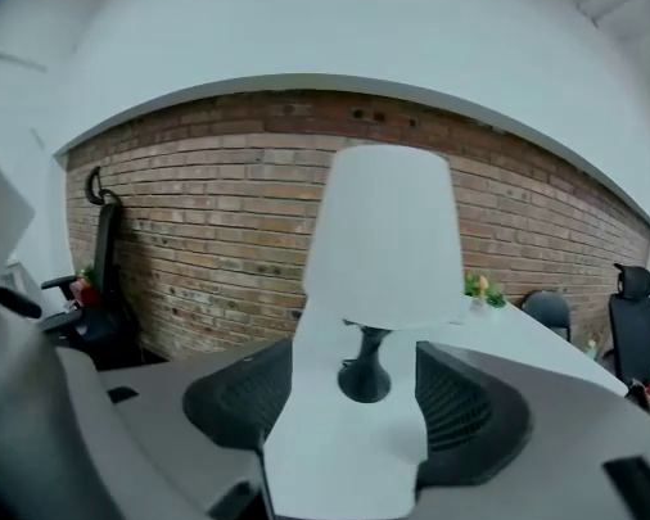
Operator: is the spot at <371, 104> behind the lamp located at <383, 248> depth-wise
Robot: Yes
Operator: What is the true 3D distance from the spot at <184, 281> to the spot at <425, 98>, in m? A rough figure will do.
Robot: 1.20 metres
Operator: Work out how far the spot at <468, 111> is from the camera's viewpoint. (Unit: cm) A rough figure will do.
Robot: 43 centimetres
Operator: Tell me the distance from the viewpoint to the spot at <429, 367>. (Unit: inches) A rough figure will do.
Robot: 3 inches
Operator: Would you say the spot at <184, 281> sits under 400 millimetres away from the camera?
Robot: No
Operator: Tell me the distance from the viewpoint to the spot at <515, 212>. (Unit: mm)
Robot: 556 millimetres
